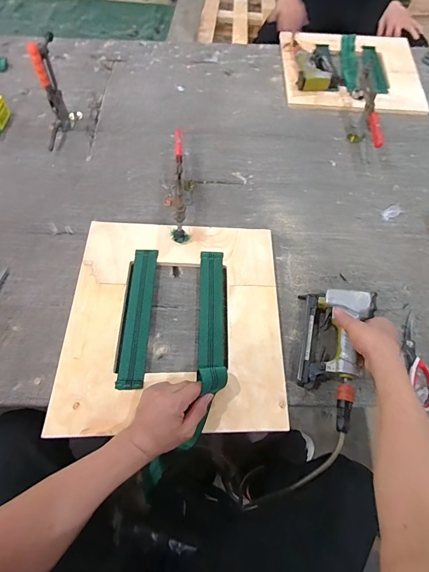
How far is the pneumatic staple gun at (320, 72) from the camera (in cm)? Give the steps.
Edges: (296, 81), (341, 81)
Real size ≈ 14.3 cm
Size in pixels = 341 - 296 = 45 px
Focal length ≈ 330 px
Depth = focal length × real size / size in pixels = 330 × 14.3 / 45 = 104.9 cm
